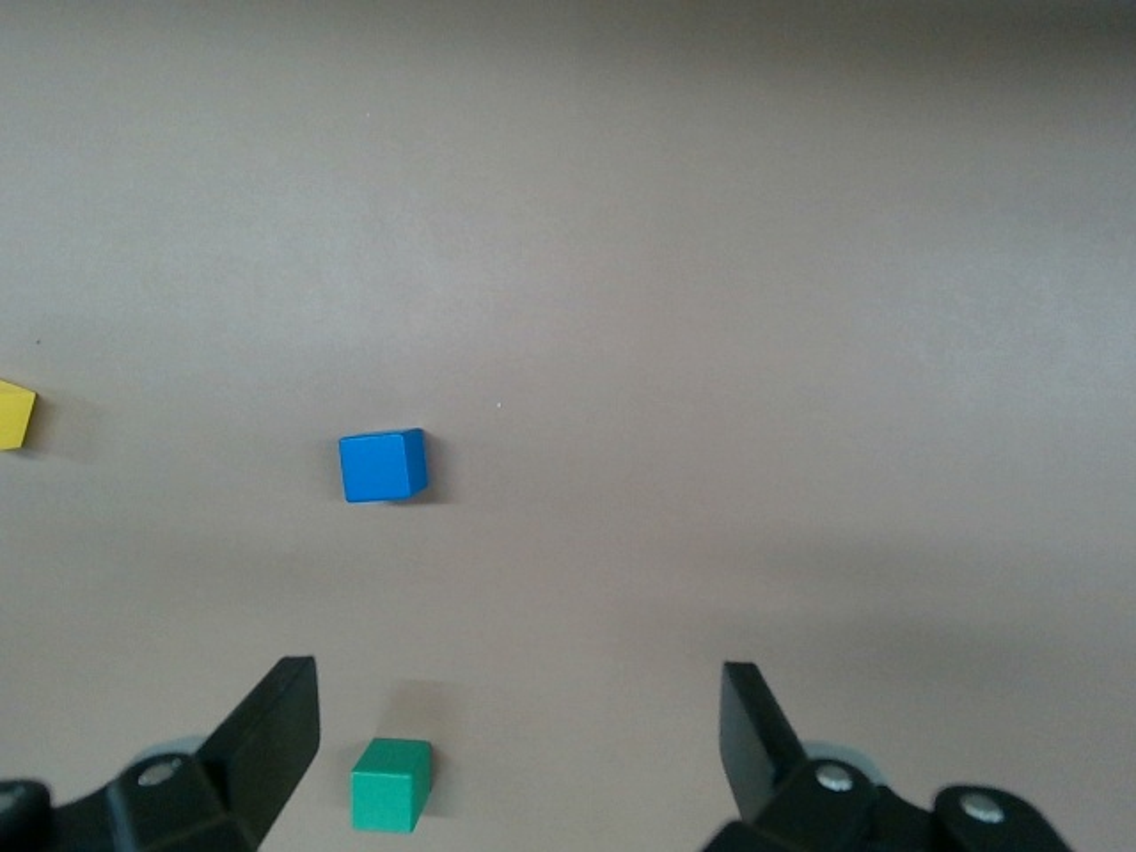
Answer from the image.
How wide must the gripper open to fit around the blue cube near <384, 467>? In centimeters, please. 6.6 cm
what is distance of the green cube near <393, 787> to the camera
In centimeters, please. 52.7 cm
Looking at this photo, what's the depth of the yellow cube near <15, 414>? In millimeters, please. 554 mm
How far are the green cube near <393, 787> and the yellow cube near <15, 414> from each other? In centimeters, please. 42.8 cm
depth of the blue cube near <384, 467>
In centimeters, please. 50.2 cm
